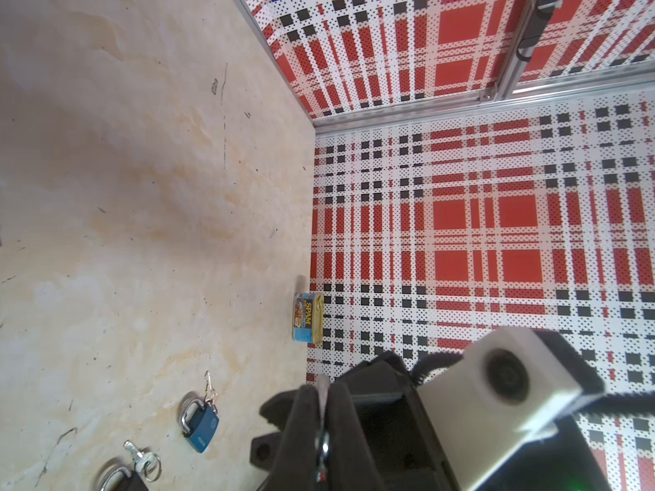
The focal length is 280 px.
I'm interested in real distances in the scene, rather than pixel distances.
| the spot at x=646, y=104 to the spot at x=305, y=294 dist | 803 mm |
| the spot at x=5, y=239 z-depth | 175 mm |
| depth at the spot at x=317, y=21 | 511 mm |
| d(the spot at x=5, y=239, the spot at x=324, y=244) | 619 mm |
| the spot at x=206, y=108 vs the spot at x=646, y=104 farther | The spot at x=646, y=104 |
